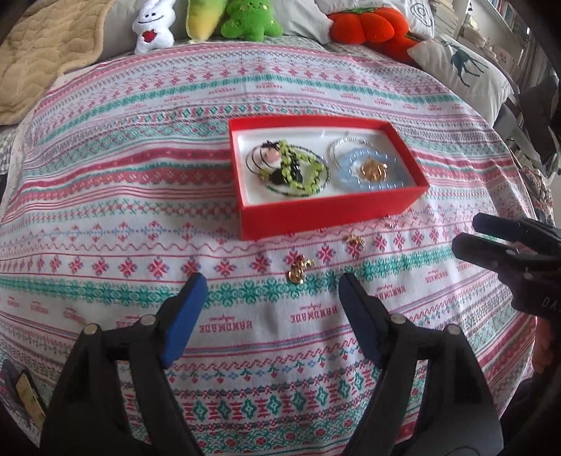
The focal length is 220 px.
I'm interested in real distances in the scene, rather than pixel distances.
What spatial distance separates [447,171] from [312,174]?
0.270 metres

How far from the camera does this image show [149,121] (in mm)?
223

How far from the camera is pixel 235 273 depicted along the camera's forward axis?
0.546ft

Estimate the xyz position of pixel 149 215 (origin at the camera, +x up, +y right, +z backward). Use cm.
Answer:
(0.5, -10.8, -17.0)

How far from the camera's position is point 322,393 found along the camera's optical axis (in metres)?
0.119

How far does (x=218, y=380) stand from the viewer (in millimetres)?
120

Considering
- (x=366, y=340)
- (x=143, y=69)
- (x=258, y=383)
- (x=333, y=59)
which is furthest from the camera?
(x=333, y=59)

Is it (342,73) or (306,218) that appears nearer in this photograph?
(306,218)

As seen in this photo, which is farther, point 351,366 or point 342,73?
point 342,73

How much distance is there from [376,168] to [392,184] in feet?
0.072

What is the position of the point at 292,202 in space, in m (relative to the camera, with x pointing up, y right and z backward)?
(0.012, 0.015, -0.144)

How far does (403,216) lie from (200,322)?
0.759 feet

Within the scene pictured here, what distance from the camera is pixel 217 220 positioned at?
0.191 metres

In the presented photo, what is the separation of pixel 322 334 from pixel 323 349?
0.013m

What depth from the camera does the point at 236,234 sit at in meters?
0.187

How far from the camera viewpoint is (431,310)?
0.156 metres

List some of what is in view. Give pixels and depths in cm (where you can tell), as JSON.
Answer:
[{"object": "red box", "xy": [326, 210], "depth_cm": 16.4}, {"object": "patterned bedspread", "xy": [105, 210], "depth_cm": 16.2}, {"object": "thin silver chain", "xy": [345, 143]}, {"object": "pale blue beaded bracelet", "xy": [351, 172]}, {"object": "gold earring", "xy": [298, 268], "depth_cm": 17.5}, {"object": "gold ornament", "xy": [373, 171], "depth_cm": 18.6}]

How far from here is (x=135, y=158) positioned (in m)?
0.202
